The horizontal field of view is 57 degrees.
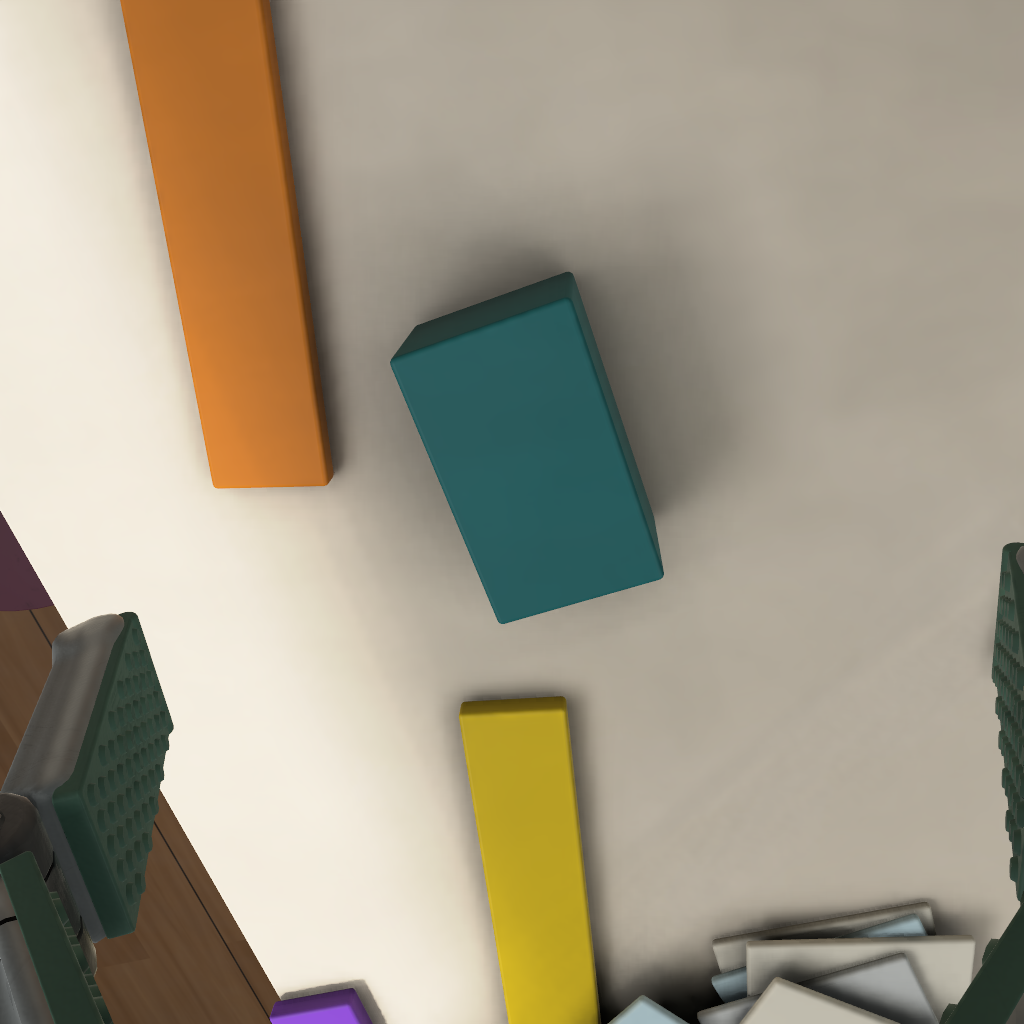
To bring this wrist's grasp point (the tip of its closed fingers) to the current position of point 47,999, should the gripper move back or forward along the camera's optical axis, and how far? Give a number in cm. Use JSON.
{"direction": "back", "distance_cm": 6.9}

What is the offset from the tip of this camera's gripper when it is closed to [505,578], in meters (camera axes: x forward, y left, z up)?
(0.162, 0.009, -0.001)

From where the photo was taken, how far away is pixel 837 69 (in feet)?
0.967

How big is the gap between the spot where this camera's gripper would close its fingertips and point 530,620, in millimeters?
226

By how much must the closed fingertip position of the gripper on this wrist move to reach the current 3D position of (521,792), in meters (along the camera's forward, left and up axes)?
(0.246, 0.003, -0.099)

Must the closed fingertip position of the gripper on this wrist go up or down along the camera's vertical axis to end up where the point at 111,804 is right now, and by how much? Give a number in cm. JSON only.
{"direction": "down", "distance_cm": 1.8}

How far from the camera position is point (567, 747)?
39.3 cm

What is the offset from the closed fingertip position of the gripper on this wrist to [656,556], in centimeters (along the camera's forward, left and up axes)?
(15.5, -4.1, 0.7)

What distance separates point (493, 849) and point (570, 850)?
0.034m

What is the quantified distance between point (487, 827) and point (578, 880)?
0.049 meters

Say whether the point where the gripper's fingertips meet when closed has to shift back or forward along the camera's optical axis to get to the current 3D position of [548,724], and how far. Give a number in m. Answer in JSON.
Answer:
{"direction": "forward", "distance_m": 0.231}

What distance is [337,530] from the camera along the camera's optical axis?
1.218 feet

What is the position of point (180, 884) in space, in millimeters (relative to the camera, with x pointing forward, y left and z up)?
(1504, 532, -597)

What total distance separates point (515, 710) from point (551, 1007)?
0.564 ft

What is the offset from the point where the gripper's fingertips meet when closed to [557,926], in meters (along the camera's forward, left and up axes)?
(0.276, -0.014, -0.170)

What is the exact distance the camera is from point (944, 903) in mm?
426

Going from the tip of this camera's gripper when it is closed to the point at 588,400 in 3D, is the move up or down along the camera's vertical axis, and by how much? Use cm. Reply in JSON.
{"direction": "up", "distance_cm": 5.6}

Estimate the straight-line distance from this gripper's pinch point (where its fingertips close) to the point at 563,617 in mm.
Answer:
225

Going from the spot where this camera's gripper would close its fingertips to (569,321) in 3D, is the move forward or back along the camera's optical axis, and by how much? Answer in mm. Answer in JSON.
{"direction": "forward", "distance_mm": 125}

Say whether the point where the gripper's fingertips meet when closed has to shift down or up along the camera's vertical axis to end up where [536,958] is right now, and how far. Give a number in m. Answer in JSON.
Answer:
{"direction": "down", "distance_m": 0.189}
